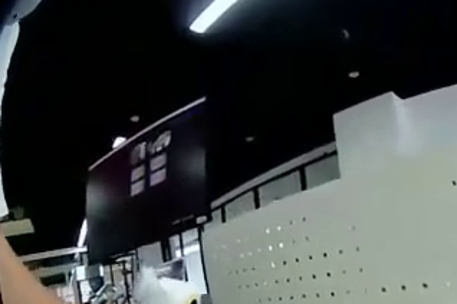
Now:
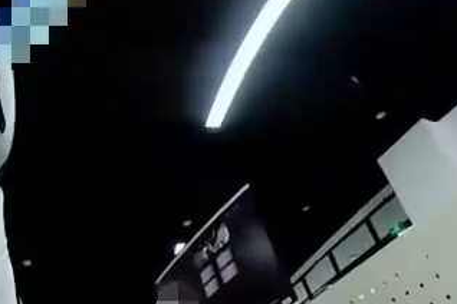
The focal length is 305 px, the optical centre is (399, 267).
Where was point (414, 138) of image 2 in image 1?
[376, 107]
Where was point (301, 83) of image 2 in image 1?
[294, 18]
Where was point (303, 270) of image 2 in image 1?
[227, 198]
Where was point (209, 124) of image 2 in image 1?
[195, 24]
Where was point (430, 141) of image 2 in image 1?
[391, 115]
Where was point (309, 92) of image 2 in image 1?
[299, 29]
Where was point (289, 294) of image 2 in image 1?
[205, 214]
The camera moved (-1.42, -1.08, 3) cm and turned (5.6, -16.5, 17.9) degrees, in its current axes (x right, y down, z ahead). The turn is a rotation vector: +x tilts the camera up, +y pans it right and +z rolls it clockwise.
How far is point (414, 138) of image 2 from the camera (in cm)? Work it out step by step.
In image 1: (376, 107)
Lens distortion: too large to triangulate
Estimated depth ≈ 291.3 cm
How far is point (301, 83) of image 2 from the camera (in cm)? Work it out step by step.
In image 1: (294, 18)
Lens distortion: too large to triangulate
Estimated depth ≈ 199.7 cm
